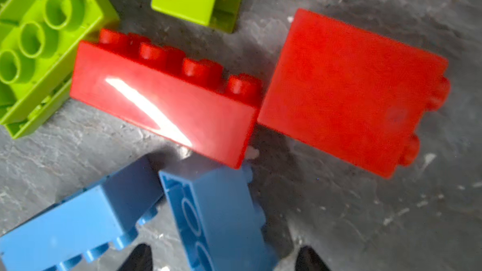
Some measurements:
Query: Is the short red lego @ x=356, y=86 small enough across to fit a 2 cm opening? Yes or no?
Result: no
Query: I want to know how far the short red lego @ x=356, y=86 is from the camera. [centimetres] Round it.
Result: 7 cm
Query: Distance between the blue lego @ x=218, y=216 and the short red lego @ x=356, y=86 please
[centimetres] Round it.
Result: 5 cm
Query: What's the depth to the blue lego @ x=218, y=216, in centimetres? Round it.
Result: 8 cm
